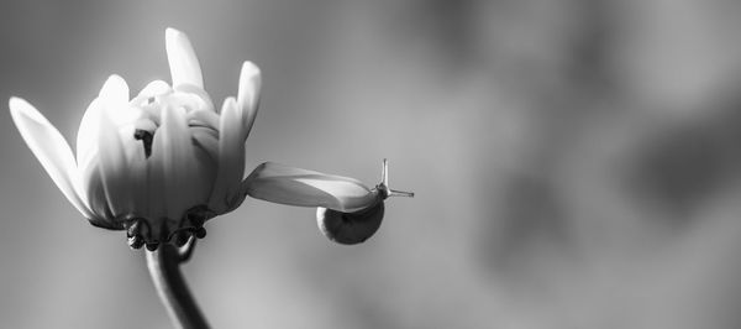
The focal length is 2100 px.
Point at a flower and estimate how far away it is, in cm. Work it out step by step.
Location: (172, 155)
Opposite edges: (24, 136), (387, 196)
Apparent span = √((387 - 24)² + (196 - 136)²) = 368 px
Physical span ≈ 3.3 cm
Distance = focal length · physical span / apparent span = 2100 · 3.3 / 368 = 18.8 cm
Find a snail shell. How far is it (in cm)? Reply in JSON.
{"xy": [350, 224], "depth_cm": 20.2}
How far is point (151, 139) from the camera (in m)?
0.19
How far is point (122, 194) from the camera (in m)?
0.19
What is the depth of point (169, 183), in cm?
18.8
